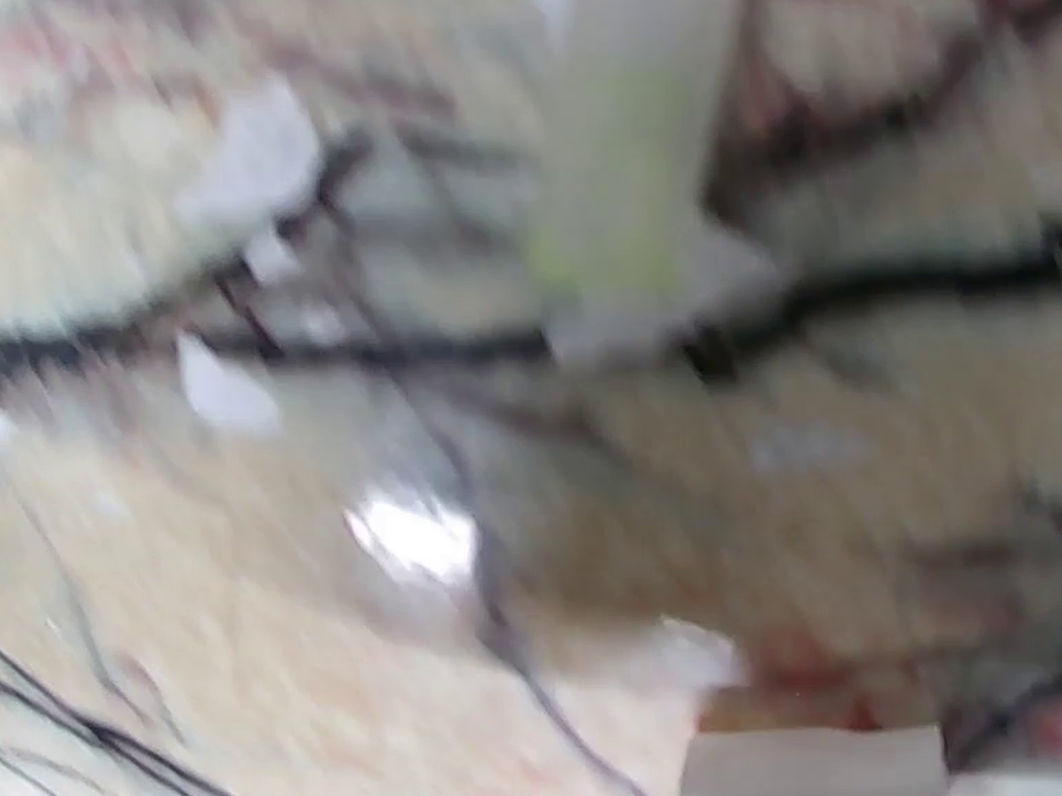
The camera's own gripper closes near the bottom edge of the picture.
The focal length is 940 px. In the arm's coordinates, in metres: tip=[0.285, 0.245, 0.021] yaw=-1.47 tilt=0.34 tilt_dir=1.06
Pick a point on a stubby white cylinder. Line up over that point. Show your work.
Stubby white cylinder: at (810, 781)
Going straight down, the gripper lands at: (605, 680)
Error right in the picture ≈ 0.027 m
Error up in the picture ≈ -0.004 m
Picture right, in the arm's axes = (cos(yaw), sin(yaw)) = (cos(-1.47), sin(-1.47)) = (0.101, -0.995)
Picture up, in the arm's axes = (-sin(yaw), cos(yaw)) = (0.995, 0.101)
Move = error right · picture right + error up · picture up = 0.027 · (0.101, -0.995) + (-0.004) · (0.995, 0.101) = (-0.001, -0.027) m
New position = tip + move = (0.285, 0.245) + (-0.001, -0.027) = (0.284, 0.218) m
Length of the move = √((-0.001)² + (-0.027)²) = 0.027 m
Already lined up (within 0.02 m)? 0.027 ≥ 0.02, so no
